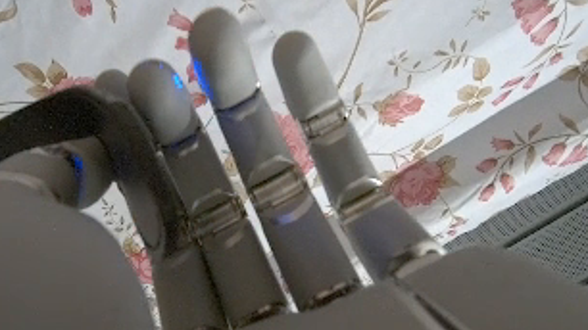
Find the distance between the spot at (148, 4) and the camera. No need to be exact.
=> 37 centimetres
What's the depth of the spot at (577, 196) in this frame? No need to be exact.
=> 135 centimetres
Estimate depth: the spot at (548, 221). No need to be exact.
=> 135 centimetres
